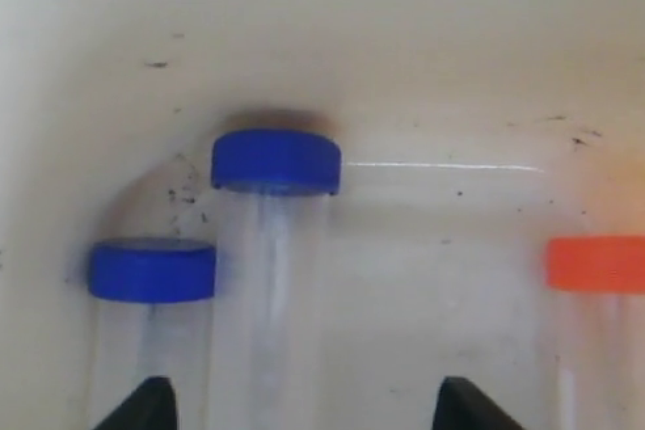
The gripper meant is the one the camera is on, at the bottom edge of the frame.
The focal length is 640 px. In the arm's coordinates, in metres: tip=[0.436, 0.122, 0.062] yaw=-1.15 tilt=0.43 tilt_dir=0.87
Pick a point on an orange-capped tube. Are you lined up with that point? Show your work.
Orange-capped tube: pixel (625, 265)
Going straight down, the gripper lands at: (349, 368)
Error right in the image ~ 0.070 m
Error up in the image ~ 0.031 m
Image right, in the arm's axes = (cos(yaw), sin(yaw)) = (cos(-1.15), sin(-1.15)) = (0.408, -0.913)
Image up, in the arm's axes = (-sin(yaw), cos(yaw)) = (0.913, 0.408)
Move = error right * image right + error up * image up = 0.070 * (0.408, -0.913) + 0.031 * (0.913, 0.408) = (0.057, -0.051) m
New position = tip + move = (0.436, 0.122) + (0.057, -0.051) = (0.493, 0.071) m
Length of the move = sqrt(0.057**2 + (-0.051)**2) = 0.076 m
Lined up (within 0.02 m)? 0.076 >= 0.02, so no
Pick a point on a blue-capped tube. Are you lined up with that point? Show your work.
Blue-capped tube: pixel (275, 161)
Going straight down, the gripper lands at: (349, 368)
Error right in the image ~ -0.015 m
Error up in the image ~ 0.055 m
Image right, in the arm's axes = (cos(yaw), sin(yaw)) = (cos(-1.15), sin(-1.15)) = (0.408, -0.913)
Image up, in the arm's axes = (-sin(yaw), cos(yaw)) = (0.913, 0.408)
Move = error right * image right + error up * image up = -0.015 * (0.408, -0.913) + 0.055 * (0.913, 0.408) = (0.044, 0.036) m
New position = tip + move = (0.436, 0.122) + (0.044, 0.036) = (0.480, 0.158) m
Length of the move = sqrt(0.044**2 + 0.036**2) = 0.057 m
Lined up (within 0.02 m)? 0.057 >= 0.02, so no
